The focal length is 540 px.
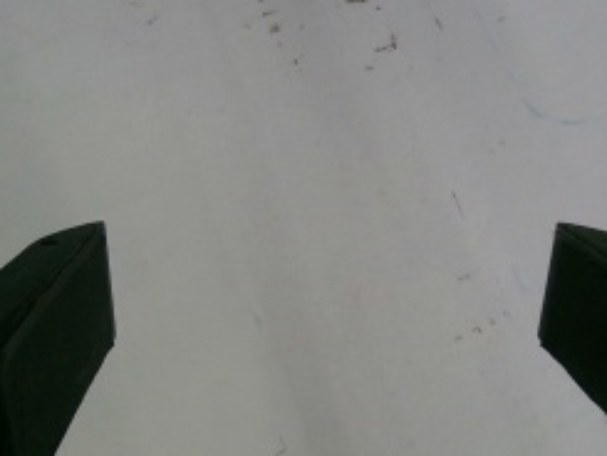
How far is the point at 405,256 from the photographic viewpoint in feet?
0.939

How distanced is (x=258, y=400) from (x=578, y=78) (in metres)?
0.256

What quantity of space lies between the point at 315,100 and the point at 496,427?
0.635ft

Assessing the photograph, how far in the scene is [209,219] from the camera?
10.90 inches

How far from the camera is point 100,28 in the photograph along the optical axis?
11.30 inches

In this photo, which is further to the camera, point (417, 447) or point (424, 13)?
point (424, 13)

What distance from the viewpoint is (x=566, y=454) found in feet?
0.910

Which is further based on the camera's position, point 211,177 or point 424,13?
point 424,13

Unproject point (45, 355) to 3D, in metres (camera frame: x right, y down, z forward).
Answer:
(-0.035, 0.018, 0.072)

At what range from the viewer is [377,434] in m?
0.268

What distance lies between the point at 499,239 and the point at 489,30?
123mm

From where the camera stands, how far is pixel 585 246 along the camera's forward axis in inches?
3.52

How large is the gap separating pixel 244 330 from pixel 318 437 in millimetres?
63

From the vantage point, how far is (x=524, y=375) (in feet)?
0.927

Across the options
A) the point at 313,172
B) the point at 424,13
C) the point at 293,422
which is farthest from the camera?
the point at 424,13

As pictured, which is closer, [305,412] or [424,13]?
[305,412]

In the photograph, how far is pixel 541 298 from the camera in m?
0.291

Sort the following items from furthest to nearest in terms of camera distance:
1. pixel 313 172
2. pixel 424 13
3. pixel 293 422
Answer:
pixel 424 13 → pixel 313 172 → pixel 293 422

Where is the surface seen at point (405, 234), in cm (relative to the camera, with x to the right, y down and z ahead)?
(5.3, 0.3, 28.9)

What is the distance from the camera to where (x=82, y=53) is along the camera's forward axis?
0.284 m

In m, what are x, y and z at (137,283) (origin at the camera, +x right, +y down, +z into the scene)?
(-0.083, 0.028, 0.267)

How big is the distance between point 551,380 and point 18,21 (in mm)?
341

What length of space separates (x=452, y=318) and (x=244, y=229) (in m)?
0.117
